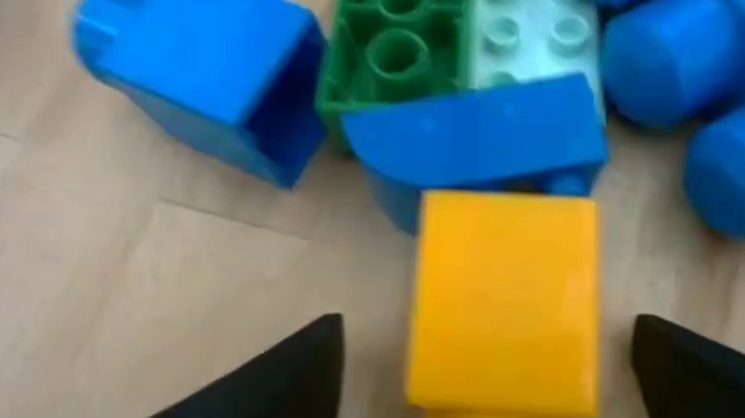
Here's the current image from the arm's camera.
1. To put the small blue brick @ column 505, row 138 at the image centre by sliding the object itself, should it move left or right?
left
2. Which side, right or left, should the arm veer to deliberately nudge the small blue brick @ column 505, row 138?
right
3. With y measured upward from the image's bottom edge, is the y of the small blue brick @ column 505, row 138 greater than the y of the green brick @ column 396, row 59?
no
